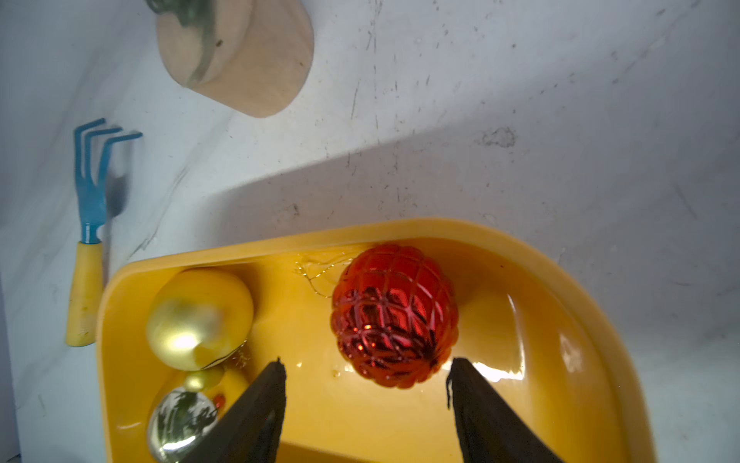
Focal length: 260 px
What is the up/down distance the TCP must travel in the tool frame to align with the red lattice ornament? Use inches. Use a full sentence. The vertical component of the red lattice ornament's offset from the gripper axis, in the wrist image, is 0.7 inches up.
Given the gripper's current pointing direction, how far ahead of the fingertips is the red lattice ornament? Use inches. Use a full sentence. The remaining forward travel before the fingers are even with the red lattice ornament is 0.4 inches.
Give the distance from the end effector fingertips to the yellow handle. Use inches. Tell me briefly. Distance from the fingertips to the yellow handle: 12.7 inches.
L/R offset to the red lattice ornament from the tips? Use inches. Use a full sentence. With respect to the gripper tips, the lateral displacement of the red lattice ornament is 0.4 inches right.
